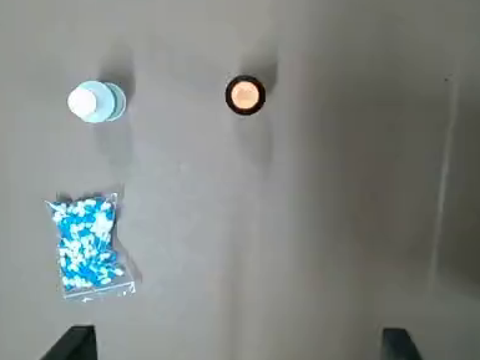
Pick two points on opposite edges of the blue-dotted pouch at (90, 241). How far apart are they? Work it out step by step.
Physical size: about 13.0 cm
Endpoints: (83, 198), (100, 294)
Size in the image = sqrt((100 - 83)^2 + (294 - 198)^2) = 97 px
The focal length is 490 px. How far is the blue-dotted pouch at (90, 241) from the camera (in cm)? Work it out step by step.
Depth = focal length * physical size / size in the image = 490 * 13.0 / 97 = 65.7 cm
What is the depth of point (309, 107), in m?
0.607
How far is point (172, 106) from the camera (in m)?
0.599
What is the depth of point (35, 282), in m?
0.627
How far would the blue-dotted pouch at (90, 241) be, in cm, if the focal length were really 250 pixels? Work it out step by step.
Depth = focal length * physical size / size in the image = 250 * 13.0 / 97 = 33.5 cm
